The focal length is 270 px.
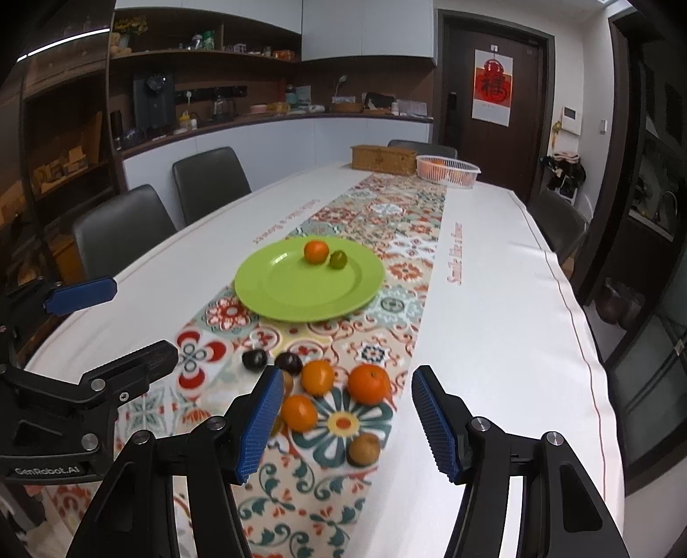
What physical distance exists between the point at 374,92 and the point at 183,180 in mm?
1699

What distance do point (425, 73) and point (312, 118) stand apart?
0.976 metres

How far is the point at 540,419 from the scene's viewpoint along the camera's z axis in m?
0.205

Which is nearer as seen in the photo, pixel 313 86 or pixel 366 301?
pixel 366 301

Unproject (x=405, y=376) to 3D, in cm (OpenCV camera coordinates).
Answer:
(6.5, 10.2, 26.7)

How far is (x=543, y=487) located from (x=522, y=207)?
98.8 cm

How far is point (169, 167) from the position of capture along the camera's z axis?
0.929 meters

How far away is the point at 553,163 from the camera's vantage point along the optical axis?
4.758ft

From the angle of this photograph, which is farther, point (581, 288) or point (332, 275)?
point (581, 288)

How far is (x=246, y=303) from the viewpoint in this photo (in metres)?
0.336

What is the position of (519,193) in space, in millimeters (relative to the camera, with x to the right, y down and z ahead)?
(1559, -796, 1981)

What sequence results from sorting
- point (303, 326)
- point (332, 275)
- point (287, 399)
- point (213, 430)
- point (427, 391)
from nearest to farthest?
point (213, 430) < point (427, 391) < point (287, 399) < point (303, 326) < point (332, 275)

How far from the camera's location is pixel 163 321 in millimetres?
332

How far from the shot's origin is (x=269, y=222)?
60.5 centimetres

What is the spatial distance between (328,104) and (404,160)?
5.079 feet

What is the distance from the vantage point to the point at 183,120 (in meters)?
1.191

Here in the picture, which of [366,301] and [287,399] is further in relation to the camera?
[366,301]

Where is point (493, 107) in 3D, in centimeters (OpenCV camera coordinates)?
(124.5, -147.0, 170.3)

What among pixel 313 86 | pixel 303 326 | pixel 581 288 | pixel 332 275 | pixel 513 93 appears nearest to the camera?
pixel 303 326

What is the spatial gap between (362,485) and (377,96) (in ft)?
7.740

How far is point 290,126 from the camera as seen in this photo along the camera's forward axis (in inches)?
64.58

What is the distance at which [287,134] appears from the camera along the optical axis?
1639 mm

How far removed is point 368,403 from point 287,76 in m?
2.665
